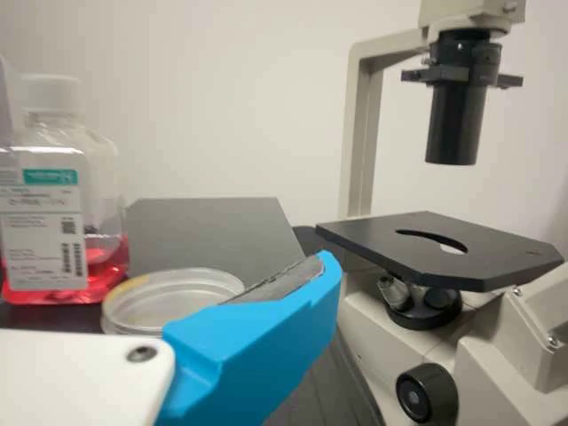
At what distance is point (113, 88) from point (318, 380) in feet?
3.418

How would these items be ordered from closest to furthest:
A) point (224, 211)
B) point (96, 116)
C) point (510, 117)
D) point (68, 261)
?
1. point (68, 261)
2. point (224, 211)
3. point (96, 116)
4. point (510, 117)

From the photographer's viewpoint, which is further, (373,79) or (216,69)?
(216,69)

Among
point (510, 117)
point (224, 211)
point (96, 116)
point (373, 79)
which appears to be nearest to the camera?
point (373, 79)

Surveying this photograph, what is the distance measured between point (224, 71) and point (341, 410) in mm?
1018

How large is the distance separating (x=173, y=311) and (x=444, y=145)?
0.911ft

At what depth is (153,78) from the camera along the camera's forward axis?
1.043 metres

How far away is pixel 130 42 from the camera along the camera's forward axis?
100.8 cm

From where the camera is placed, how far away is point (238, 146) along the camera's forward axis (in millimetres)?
1125

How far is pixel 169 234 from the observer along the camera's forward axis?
477 millimetres

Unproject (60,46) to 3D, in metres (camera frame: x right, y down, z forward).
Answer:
(-0.567, -0.420, 0.990)

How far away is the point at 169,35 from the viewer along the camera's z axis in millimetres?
1017

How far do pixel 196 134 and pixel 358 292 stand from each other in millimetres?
793

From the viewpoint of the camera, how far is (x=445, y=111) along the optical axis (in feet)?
1.155

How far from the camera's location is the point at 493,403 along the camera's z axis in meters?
0.287

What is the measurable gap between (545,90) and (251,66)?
0.877m

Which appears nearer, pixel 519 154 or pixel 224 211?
pixel 224 211

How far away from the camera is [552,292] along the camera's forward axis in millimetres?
293

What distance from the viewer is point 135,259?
39.1 centimetres

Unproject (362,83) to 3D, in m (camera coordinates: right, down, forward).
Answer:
(0.092, -0.151, 0.457)

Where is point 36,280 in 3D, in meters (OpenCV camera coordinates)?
(-0.181, 0.049, 0.285)

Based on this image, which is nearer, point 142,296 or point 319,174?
point 142,296

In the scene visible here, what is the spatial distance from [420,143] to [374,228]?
2.770ft
